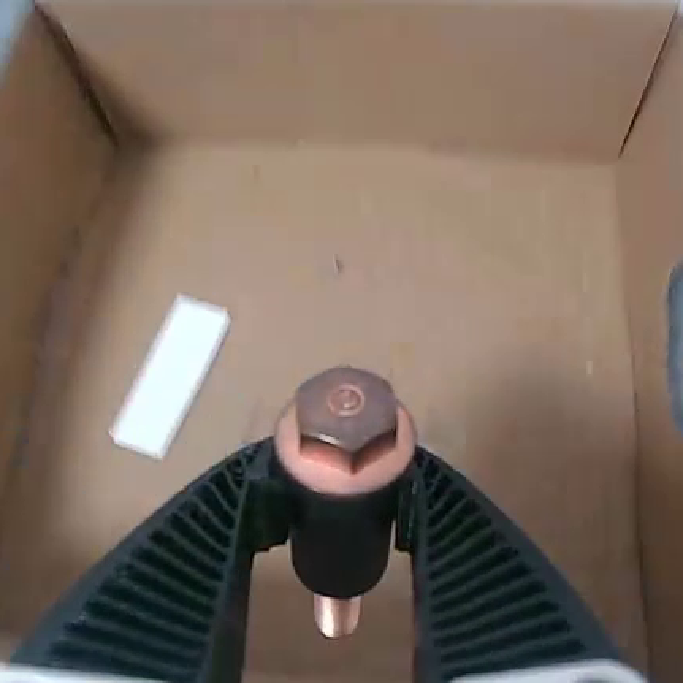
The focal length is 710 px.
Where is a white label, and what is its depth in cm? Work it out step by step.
Pixel: (170, 373)
Edges: (134, 449), (207, 303)
Span in the image = √((207 - 134)² + (449 - 303)²) = 163 px
Real span ≈ 5.2 cm
Depth = focal length × real span / span in the image = 710 × 5.2 / 163 = 22.7 cm
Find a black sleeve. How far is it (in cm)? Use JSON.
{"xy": [336, 547], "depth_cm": 11.9}
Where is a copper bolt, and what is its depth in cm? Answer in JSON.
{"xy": [344, 419], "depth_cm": 10.9}
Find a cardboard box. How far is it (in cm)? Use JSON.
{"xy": [658, 200], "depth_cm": 21.6}
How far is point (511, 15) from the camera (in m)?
0.21
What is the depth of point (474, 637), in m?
0.09
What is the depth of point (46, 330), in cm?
21.9
